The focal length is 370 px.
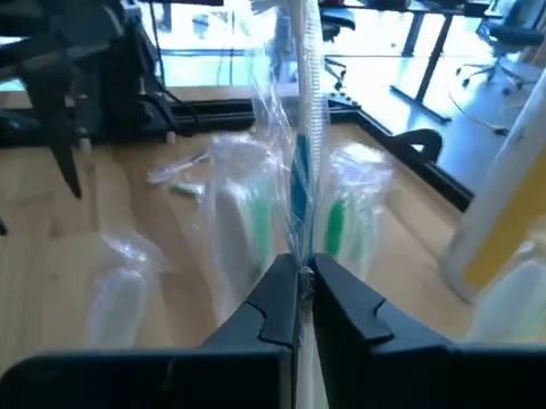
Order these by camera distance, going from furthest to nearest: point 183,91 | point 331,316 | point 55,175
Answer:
1. point 183,91
2. point 55,175
3. point 331,316

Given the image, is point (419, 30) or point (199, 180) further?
point (419, 30)

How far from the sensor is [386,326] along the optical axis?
2.51 inches

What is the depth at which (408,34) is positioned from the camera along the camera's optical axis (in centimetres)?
354.5

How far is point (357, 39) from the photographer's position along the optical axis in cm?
343.8

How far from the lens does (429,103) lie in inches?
121.59

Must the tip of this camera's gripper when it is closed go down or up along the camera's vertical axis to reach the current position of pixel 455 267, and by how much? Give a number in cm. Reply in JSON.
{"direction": "down", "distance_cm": 4.0}

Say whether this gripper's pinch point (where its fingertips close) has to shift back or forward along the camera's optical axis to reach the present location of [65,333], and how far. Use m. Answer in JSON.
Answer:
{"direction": "forward", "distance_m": 0.153}

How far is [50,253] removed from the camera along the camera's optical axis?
319 millimetres

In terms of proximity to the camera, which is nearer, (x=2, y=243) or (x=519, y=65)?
(x=2, y=243)

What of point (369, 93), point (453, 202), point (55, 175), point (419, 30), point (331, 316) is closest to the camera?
point (331, 316)

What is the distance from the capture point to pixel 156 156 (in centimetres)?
46.2

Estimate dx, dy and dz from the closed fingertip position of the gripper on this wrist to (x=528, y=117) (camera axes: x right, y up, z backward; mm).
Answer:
(174, 81, -155)

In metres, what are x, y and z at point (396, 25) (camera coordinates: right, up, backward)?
(1.168, 1.698, -3.475)

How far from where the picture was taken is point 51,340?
0.844 ft

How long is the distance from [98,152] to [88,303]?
0.755 ft

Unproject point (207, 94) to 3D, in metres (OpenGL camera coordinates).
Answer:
(-0.106, 0.177, -0.594)

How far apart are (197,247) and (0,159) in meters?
0.265

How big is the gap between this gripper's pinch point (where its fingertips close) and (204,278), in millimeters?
227

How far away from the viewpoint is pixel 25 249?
319mm

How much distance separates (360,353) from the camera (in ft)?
0.200

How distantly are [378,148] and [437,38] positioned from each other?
2808 millimetres

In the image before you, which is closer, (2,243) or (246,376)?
(246,376)

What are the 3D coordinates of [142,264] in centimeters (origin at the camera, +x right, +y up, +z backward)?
(-11.4, -5.2, -32.2)

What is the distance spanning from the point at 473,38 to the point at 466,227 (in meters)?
3.884

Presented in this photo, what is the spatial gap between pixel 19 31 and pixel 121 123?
0.246m

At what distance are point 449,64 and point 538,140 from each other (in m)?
3.949
